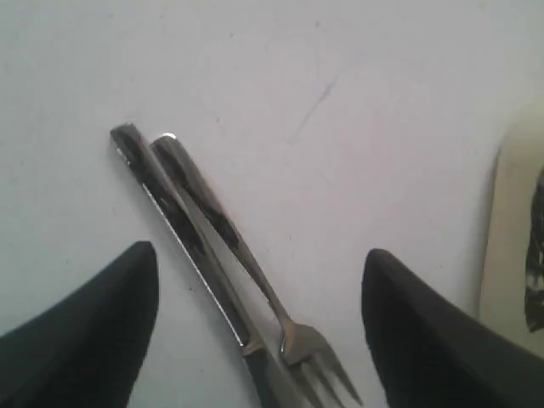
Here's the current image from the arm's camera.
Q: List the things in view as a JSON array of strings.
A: ["fork", "knife", "dark gripper fingers", "cream-coloured object with a dark area", "pale surface"]
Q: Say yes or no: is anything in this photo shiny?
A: Yes.
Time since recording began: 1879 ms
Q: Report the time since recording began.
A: 1879 ms
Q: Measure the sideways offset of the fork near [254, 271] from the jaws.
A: 0.9 centimeters to the left
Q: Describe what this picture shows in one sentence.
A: A metal fork lies beside a knife on a pale surface, with two dark gripper fingers at the bottom and part of a cream-coloured object with a dark area at the right edge.
